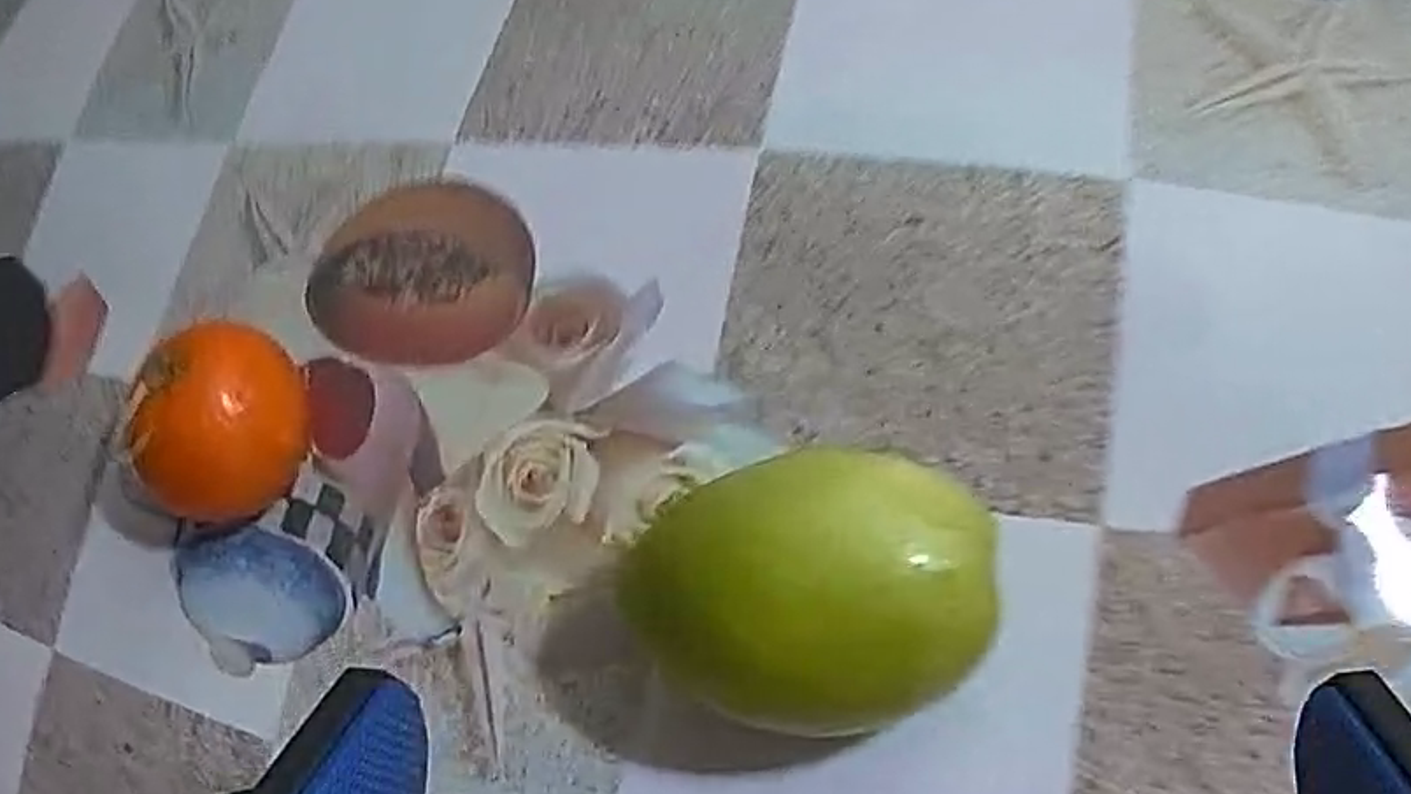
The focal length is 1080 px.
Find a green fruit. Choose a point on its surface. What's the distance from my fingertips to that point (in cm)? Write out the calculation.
Where the fingertips would meet: pixel (861, 674), depth ≈ 12.9 cm
Green fruit: pixel (815, 592), depth ≈ 13.0 cm
Ahead = object depth - fingertip depth = 13.0 - 12.9 = 0.1 cm
Right of the fingertips ≈ -0.6 cm
Down from the fingertips ≈ -1.0 cm
Total distance = √(ahead² + right² + down²) = √(0.1² + (-0.6)² + (-1.0)²) = 1.2 cm
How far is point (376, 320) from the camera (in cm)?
19.6
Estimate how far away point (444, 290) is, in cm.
19.6
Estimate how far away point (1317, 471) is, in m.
0.161
